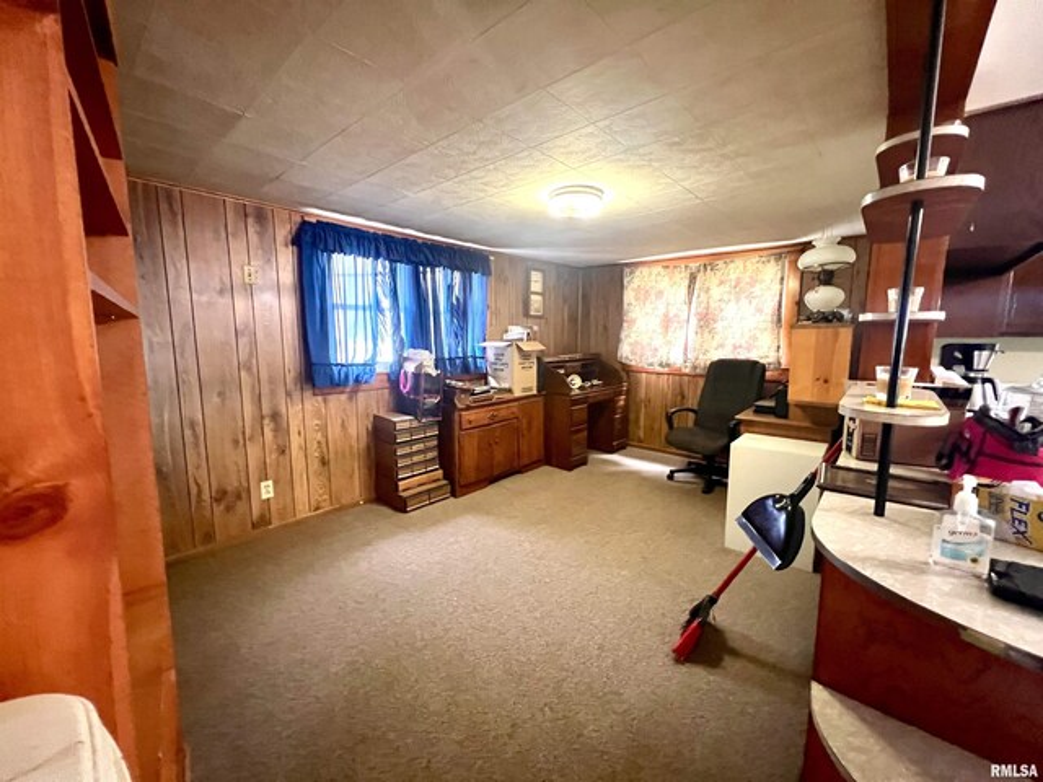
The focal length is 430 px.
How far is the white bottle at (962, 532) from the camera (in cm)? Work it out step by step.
Edge pixels: (974, 477), (956, 570)
Real size ~ 18.6 cm
Size in pixels = sqrt((974 - 956)**2 + (570 - 477)**2) = 95 px
Distance = focal length * real size / size in pixels = 430 * 18.6 / 95 = 84.2 cm
